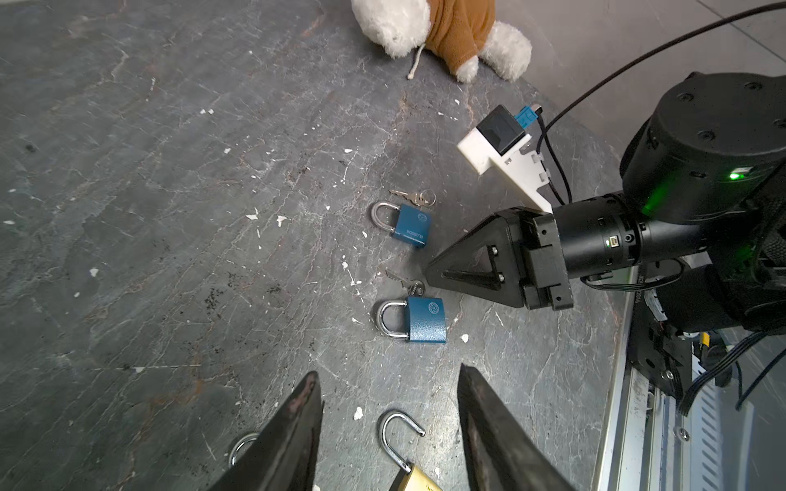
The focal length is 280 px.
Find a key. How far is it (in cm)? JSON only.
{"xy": [413, 285], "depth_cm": 26.8}
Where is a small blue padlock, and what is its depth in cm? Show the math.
Pixel: (413, 224)
Edge pixels: (371, 209), (428, 232)
Size in the image = √((428 - 371)² + (232 - 209)²) = 61 px
Actual size ≈ 6.5 cm
Distance = focal length · actual size / size in the image = 280 · 6.5 / 61 = 29.8 cm
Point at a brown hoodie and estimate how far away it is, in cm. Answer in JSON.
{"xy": [462, 19], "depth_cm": 39.8}
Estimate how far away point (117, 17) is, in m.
0.31
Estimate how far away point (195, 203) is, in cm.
24.4
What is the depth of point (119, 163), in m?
0.24
